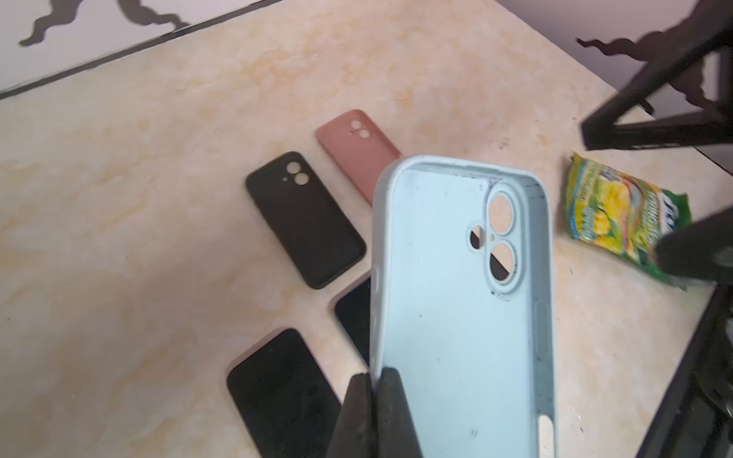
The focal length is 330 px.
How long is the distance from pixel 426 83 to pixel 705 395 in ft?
1.518

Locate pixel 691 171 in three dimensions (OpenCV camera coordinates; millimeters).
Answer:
(480, -79, 477)

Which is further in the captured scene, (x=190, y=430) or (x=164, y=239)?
(x=164, y=239)

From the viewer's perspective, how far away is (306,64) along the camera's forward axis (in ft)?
1.544

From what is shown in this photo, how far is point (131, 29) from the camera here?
453 mm

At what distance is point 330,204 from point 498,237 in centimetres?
27.1

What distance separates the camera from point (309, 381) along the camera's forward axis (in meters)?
0.304

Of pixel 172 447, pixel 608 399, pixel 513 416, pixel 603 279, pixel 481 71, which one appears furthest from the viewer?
pixel 481 71

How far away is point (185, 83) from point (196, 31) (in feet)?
0.362

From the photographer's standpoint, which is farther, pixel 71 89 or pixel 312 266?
pixel 71 89

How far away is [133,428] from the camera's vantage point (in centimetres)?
27.9

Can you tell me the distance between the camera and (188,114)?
0.408 m

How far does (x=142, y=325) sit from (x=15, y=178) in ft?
0.707

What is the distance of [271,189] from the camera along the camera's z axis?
37.7 cm

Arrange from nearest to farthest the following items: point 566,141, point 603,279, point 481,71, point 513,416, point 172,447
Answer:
1. point 513,416
2. point 172,447
3. point 603,279
4. point 566,141
5. point 481,71

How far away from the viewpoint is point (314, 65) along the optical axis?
0.471 metres

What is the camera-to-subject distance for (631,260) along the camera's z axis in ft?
1.253

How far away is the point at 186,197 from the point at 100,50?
0.272m

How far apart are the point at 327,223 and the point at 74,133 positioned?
0.310m

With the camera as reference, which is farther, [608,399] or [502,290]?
[608,399]

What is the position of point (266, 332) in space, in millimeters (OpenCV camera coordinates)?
(-94, 90, 320)

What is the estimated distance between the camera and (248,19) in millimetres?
496

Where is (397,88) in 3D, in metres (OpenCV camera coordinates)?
(0.046, -0.194, 0.473)
